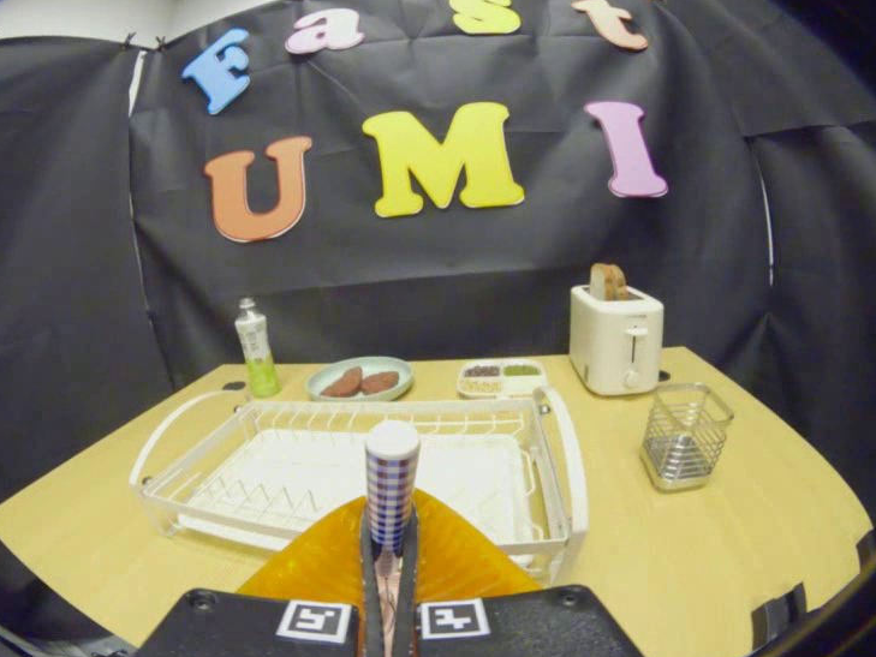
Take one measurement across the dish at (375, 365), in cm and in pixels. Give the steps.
Actual size ≈ 20.7 cm
Edge pixels: (306, 380), (412, 377)
Size in the image = √((412 − 306)² + (380 − 377)²) = 106 px
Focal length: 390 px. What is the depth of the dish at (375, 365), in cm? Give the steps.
Distance = focal length × actual size ÷ size in the image = 390 × 20.7 ÷ 106 = 76.2 cm
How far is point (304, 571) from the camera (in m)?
0.088
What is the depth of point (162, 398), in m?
1.021
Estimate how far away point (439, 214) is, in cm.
83.6
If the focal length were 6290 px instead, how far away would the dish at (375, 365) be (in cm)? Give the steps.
Distance = focal length × actual size ÷ size in the image = 6290 × 20.7 ÷ 106 = 1228.3 cm
